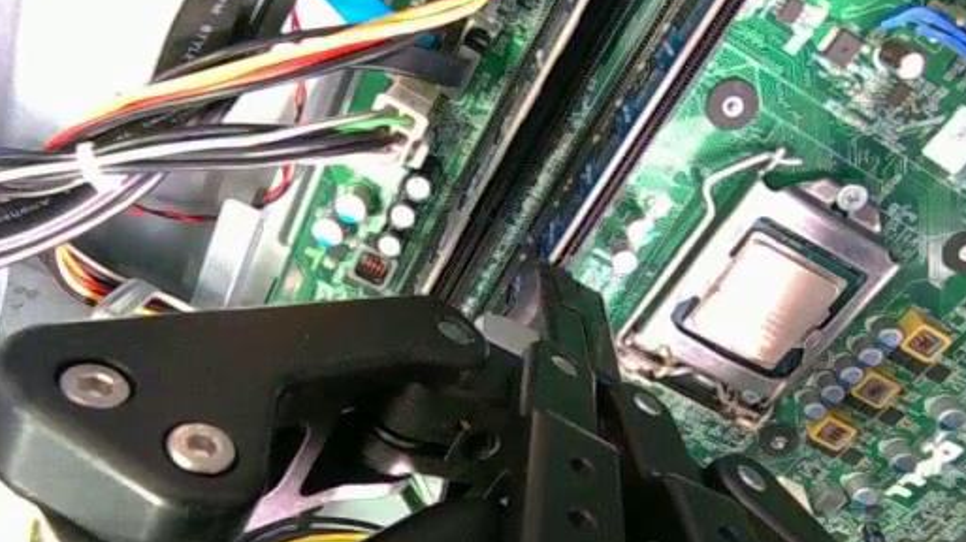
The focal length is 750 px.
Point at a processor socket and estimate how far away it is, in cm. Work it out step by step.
Location: (744, 311)
Edge pixels: (677, 387), (835, 211)
Apparent size = sqrt((835 - 677)**2 + (387 - 211)**2) = 237 px
Actual size ~ 6.5 cm
Distance from the camera = focal length * actual size / apparent size = 750 * 6.5 / 237 = 20.6 cm
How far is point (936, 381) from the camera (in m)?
0.214
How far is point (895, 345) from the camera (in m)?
0.201
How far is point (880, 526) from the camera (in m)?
0.248
